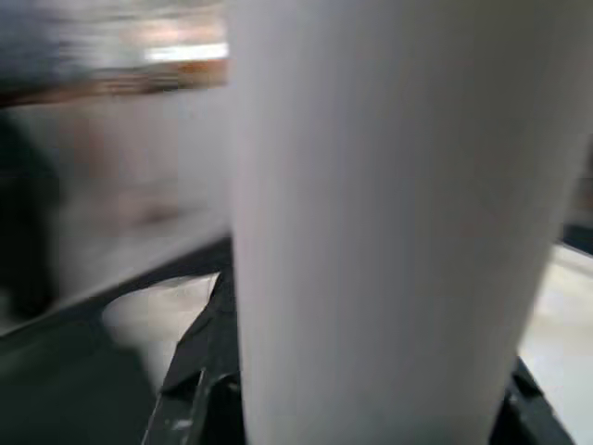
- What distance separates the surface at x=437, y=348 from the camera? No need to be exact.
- 2 in
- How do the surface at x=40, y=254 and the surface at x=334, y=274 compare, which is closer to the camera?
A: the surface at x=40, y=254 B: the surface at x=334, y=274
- B
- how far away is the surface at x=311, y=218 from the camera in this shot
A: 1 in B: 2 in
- B
